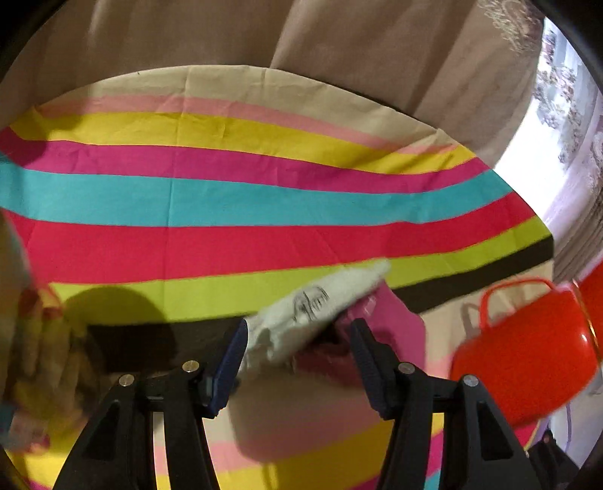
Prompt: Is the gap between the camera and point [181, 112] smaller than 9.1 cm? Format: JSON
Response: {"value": false}

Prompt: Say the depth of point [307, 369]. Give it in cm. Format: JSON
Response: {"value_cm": 16.7}

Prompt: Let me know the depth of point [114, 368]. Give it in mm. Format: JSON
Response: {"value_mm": 128}

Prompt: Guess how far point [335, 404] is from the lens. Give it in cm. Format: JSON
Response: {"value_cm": 16.0}

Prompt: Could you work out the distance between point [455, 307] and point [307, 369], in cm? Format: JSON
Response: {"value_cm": 23.5}

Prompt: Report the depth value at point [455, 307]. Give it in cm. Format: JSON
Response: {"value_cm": 26.5}

